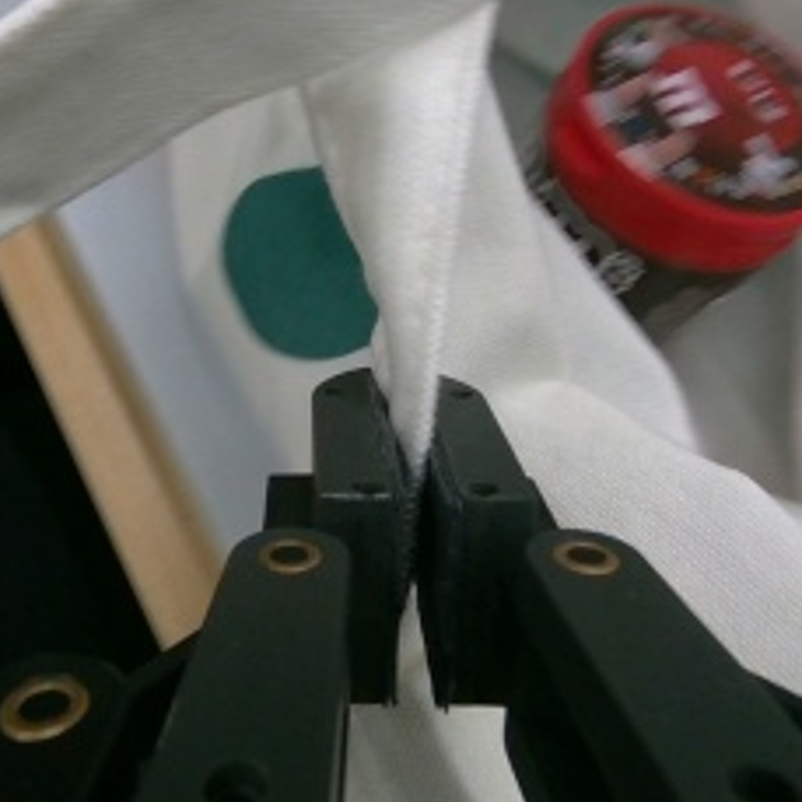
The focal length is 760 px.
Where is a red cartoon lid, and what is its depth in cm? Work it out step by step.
Location: (698, 159)
Edges: (589, 34), (792, 237)
Size in pixels = sqrt((792 - 589)^2 + (237 - 34)^2) = 287 px
True size: about 6.1 cm
Distance from the camera = focal length * true size / size in pixels = 760 * 6.1 / 287 = 16.2 cm
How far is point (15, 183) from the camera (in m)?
0.099
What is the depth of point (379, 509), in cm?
7.9
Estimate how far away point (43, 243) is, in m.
0.221
